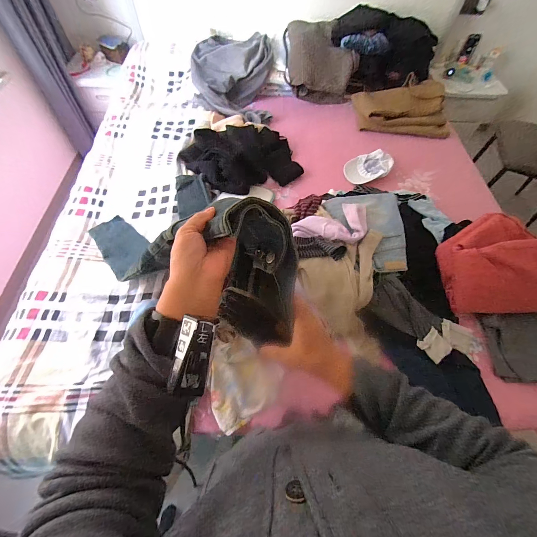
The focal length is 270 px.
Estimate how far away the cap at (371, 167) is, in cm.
127.6
